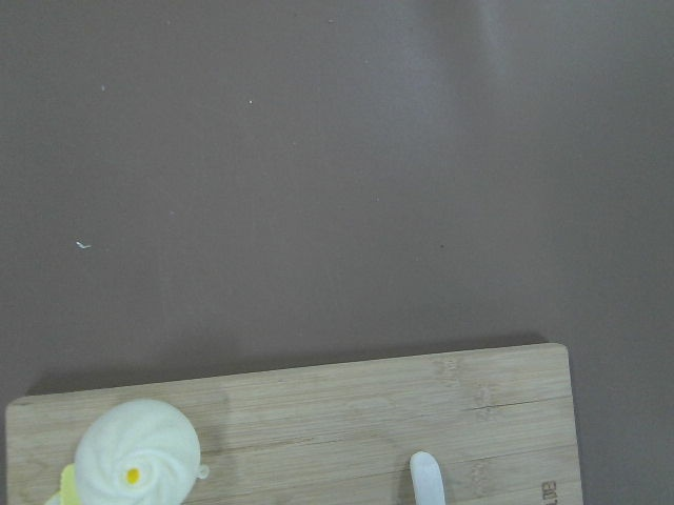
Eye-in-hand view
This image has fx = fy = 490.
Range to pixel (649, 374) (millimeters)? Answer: ~349 millimeters.
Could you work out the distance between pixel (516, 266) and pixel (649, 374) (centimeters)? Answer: ~13 centimeters.
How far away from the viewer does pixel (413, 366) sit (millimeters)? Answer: ~303 millimeters.
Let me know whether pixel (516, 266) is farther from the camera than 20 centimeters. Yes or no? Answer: Yes.
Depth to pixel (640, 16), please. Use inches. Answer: ~15 inches.
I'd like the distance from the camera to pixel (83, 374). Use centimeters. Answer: ~27 centimeters.
